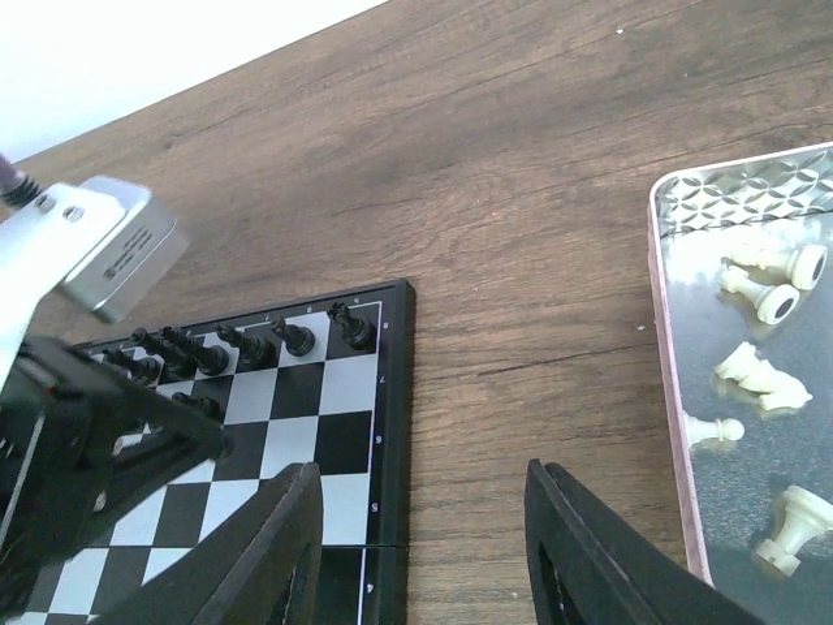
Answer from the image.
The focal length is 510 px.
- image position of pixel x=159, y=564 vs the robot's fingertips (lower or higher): Lower.
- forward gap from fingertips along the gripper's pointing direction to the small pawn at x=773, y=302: 0.120 m.
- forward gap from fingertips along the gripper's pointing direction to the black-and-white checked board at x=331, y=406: 0.150 m.
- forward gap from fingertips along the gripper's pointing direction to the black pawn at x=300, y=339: 0.180 m.
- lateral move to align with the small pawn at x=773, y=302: Right 0.145 m.
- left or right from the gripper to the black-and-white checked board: Left.
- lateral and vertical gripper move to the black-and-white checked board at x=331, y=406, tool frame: Left 0.047 m, down 0.088 m.
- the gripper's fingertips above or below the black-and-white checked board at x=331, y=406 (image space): Below.
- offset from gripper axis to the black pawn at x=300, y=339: Left 0.068 m, down 0.063 m.
